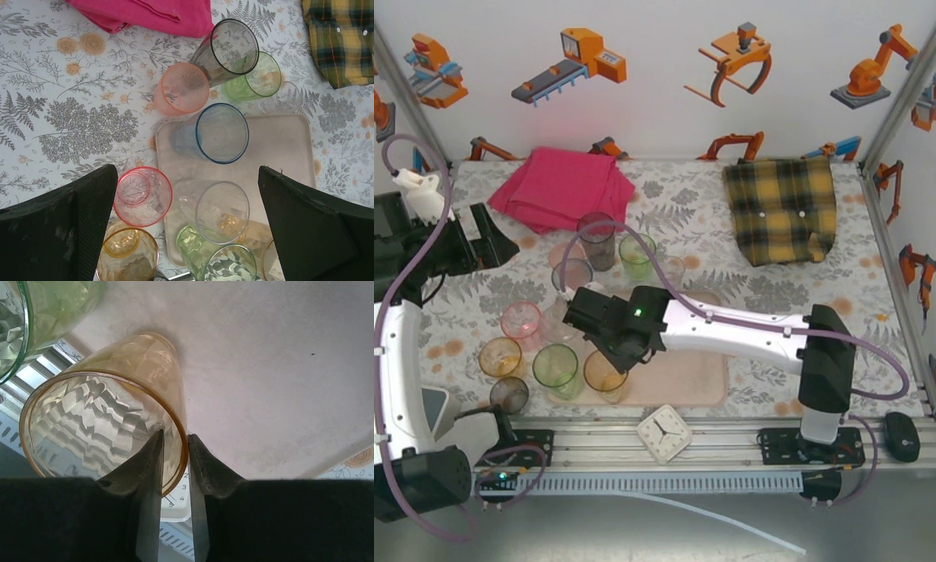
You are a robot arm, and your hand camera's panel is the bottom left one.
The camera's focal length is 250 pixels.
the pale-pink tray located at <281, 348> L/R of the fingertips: right
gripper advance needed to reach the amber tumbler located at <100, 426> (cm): 2
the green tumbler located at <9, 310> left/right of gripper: left
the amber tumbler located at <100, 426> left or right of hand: left
